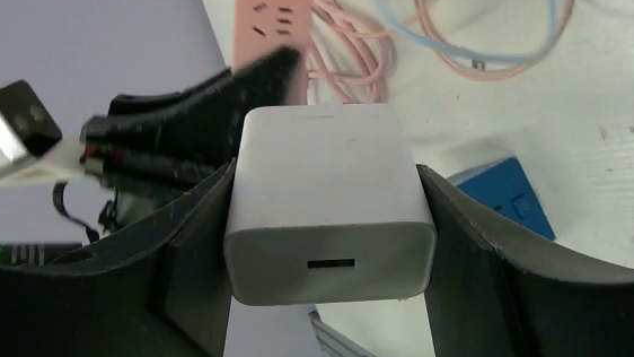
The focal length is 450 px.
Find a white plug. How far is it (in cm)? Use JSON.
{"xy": [327, 221], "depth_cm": 10.7}
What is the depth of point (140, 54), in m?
0.783
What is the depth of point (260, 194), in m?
0.116
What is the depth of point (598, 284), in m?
0.049
